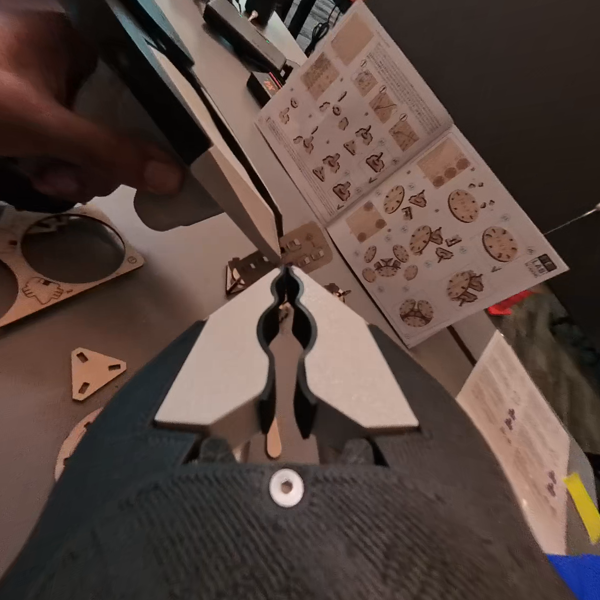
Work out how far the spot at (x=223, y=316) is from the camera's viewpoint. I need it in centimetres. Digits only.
9.7
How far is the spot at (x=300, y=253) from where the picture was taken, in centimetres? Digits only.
15.5
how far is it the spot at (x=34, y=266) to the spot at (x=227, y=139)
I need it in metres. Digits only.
0.138
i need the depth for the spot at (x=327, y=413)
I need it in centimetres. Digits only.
7.0
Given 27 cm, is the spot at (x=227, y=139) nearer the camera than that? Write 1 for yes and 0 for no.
1
